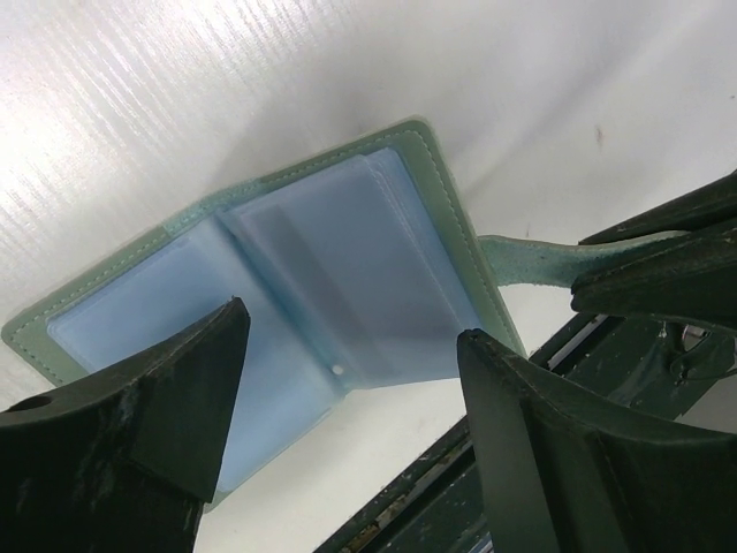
Given the surface at <369, 520> and the surface at <441, 48>, return the one farther from the camera.
Answer: the surface at <369, 520>
How far is the surface at <443, 148> from me, looking through this camera, in cm? A rough figure will do.
Answer: The depth is 19 centimeters.
How far into the scene is the surface at <136, 505>, counting from the camera, in cm? A rough figure will do.
Answer: Maybe 8 centimeters.
Give the depth of the surface at <105, 163> relative to the camera. Give it in cm. A rough figure will do.
Answer: Approximately 14 centimeters.
what depth is the surface at <323, 283> at
Give it in cm. A rough figure will do.
Answer: Its depth is about 15 centimeters.
